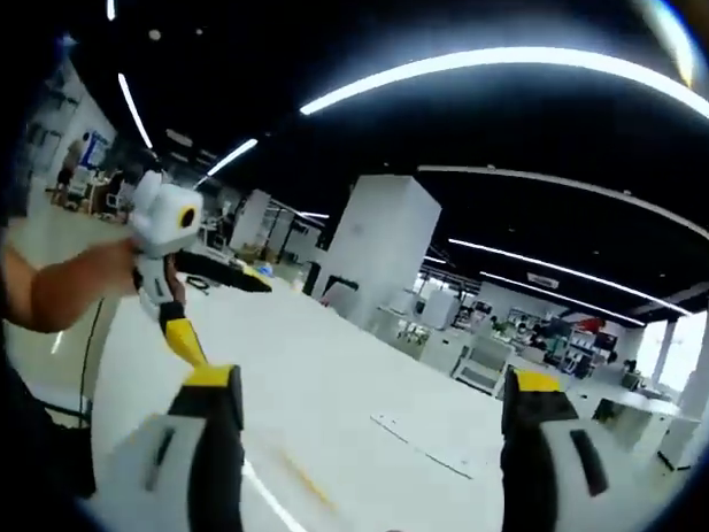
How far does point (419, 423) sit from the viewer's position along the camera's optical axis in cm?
45.4

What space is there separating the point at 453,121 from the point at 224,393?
281.7 centimetres

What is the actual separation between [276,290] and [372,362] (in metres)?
0.609

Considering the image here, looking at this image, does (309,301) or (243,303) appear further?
(309,301)

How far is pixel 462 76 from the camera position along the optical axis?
1466 mm

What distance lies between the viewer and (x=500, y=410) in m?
0.568

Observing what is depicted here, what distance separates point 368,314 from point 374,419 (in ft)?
5.282

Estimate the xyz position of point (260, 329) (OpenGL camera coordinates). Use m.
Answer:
(-0.280, -0.186, -0.663)

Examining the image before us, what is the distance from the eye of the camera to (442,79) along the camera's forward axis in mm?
1623

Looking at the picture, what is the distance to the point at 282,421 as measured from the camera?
13.66 inches

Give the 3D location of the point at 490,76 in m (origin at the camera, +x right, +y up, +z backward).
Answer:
(1.086, 1.584, -1.302)

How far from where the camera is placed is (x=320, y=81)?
2.156 m

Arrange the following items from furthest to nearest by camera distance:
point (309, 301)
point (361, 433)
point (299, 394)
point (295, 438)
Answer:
point (309, 301) > point (299, 394) > point (361, 433) > point (295, 438)

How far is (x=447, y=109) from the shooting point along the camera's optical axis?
6.507 ft

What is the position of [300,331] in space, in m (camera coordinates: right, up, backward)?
(-0.179, -0.214, -0.765)

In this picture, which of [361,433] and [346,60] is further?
[346,60]

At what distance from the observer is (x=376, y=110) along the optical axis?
2466 mm

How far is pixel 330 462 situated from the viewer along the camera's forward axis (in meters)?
0.286

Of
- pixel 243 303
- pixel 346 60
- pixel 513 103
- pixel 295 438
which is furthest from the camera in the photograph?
pixel 346 60

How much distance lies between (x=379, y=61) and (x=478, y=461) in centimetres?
268.8

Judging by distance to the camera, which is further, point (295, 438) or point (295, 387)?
point (295, 387)

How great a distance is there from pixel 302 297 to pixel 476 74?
218.1 cm

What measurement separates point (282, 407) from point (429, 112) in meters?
2.773
